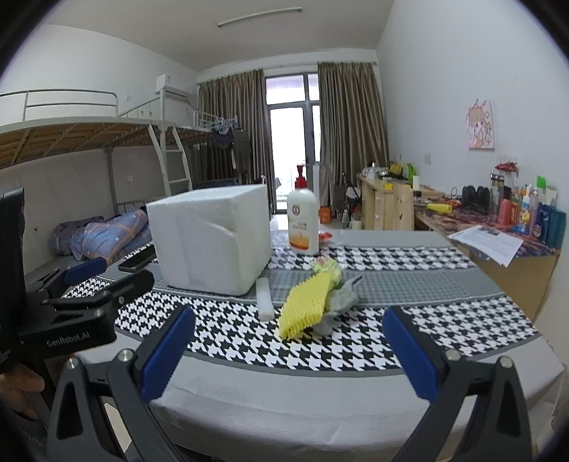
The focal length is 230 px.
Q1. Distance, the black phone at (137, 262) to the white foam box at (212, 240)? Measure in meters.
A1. 0.312 meters

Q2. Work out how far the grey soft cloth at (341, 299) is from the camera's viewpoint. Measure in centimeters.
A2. 28.0 centimeters

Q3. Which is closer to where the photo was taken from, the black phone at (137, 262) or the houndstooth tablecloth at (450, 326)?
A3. the houndstooth tablecloth

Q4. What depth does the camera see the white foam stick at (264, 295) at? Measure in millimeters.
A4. 346 millimeters

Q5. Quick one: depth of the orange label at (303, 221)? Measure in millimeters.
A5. 481 millimeters

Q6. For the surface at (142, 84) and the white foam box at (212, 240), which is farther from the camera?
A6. the surface at (142, 84)

